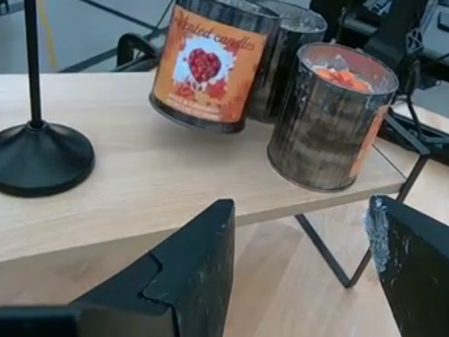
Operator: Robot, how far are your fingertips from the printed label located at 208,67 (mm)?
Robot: Estimated at 202 mm.
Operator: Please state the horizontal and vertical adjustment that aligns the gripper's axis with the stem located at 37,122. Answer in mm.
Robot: Move 149 mm left and 25 mm down.
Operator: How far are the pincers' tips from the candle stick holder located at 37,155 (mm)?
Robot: Roughly 212 mm.
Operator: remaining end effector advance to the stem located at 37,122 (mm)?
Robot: 152 mm.
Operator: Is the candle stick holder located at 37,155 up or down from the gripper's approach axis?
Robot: The gripper should go down.
